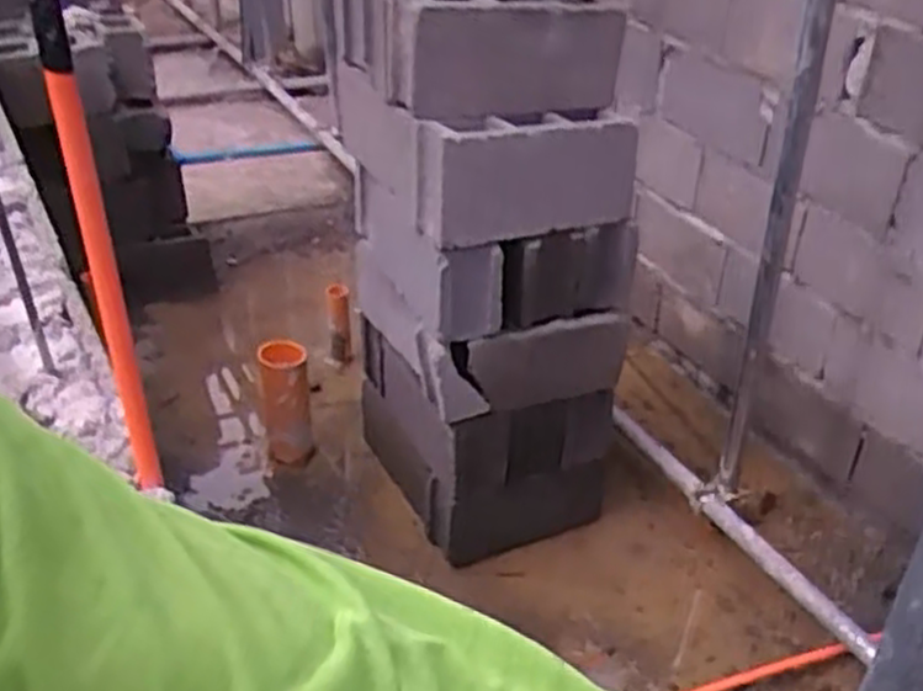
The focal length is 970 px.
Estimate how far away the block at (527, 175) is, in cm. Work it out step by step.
Edges: (417, 183), (635, 177)
Actual size ≈ 38.0 cm
Size in the image = √((635 − 417)² + (183 − 177)²) = 218 px
Depth = focal length × actual size / size in the image = 970 × 38.0 / 218 = 169.1 cm
